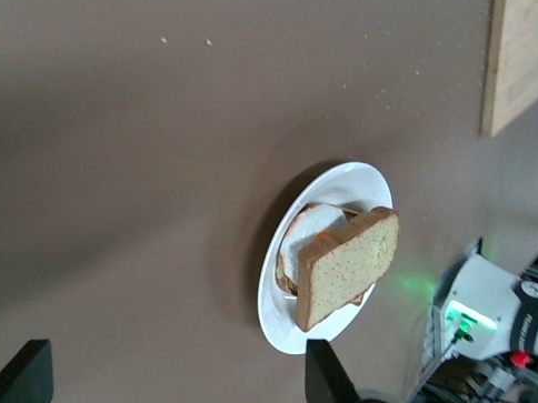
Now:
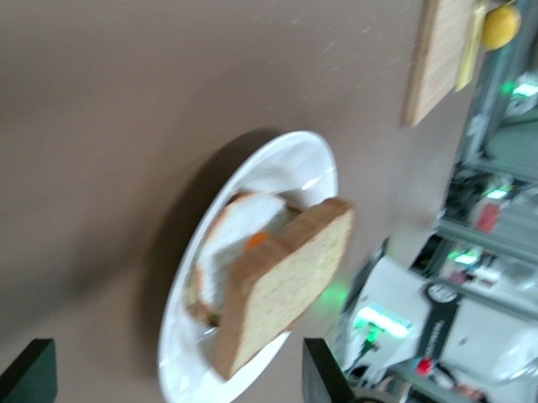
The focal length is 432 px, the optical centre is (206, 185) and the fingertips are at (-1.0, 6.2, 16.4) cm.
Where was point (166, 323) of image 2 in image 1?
[261, 288]
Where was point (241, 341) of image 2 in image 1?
[312, 302]
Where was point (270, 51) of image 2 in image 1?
[327, 109]
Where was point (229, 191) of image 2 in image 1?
[299, 205]
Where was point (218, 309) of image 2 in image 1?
[296, 281]
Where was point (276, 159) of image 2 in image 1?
[334, 182]
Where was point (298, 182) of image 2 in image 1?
[358, 195]
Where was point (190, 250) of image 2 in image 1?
[274, 242]
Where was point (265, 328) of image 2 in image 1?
[331, 296]
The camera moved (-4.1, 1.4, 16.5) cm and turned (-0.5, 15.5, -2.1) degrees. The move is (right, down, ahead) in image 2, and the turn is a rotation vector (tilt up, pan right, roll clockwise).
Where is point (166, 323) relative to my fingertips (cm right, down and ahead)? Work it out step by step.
Same point in image 1: (261, 288)
Lens distortion: small
Without the rotation = (261, 288) rotated by (0.5, -15.5, 2.1) degrees = (140, 284)
Shift in y = 284 - 323 = -39 px
Pixels from centre = 284 - 185 = 99 px
Depth = (focal length * move down - pixels from centre * move ahead) / shift = (432 * 1.4 - 99 * 16.5) / (-39) = (604.8 - 1633.5) / (-39) = -1028.7 / (-39) = 26.4 cm
Right of the camera = (x - centre x) * depth / focal length = (166 - 206) * 26.4 / 432 = -2.4 cm
Down from the camera = (y - centre y) * depth / focal length = (323 - 185) * 26.4 / 432 = 8.4 cm
From the fingertips = (right, down, depth) - fingertips = (-2.4, 8.4, 26.4) - (-1.0, 6.2, 16.4) = (-1.4, 2.2, 10.0) cm
Between the fingers? no
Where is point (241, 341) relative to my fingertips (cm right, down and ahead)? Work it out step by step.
Same point in image 1: (312, 302)
Lens distortion: small
Without the rotation = (312, 302) rotated by (0.5, -15.5, 2.1) degrees = (189, 296)
Shift in x = 189 - 241 = -52 px
Pixels from centre = 189 - 206 = -17 px
Depth = (focal length * move right - pixels from centre * move ahead) / shift = (432 * (-4.1) - (-17) * 16.5) / (-52) = (-1771.2 - (-280.5)) / (-52) = -1490.7 / (-52) = 28.7 cm
Right of the camera = (x - centre x) * depth / focal length = (241 - 206) * 28.7 / 432 = 2.3 cm
Down from the camera = (y - centre y) * depth / focal length = (341 - 185) * 28.7 / 432 = 10.4 cm
From the fingertips = (right, down, depth) - fingertips = (2.3, 10.4, 28.7) - (-1.0, 6.2, 16.4) = (3.3, 4.2, 12.3) cm
Between the fingers? no
